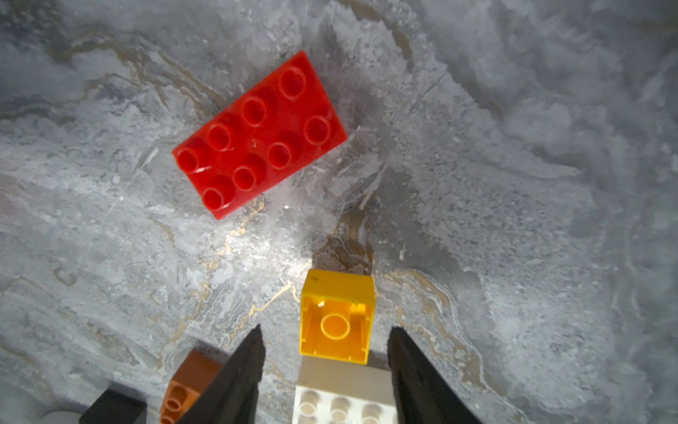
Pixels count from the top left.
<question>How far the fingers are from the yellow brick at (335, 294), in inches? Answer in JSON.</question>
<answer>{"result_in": 0.7}</answer>
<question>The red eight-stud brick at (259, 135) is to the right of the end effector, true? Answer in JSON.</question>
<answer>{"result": false}</answer>
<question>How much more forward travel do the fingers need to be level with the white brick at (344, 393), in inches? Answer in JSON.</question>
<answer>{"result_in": 0.3}</answer>
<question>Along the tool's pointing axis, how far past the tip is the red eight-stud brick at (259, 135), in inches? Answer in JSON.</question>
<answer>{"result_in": 1.0}</answer>
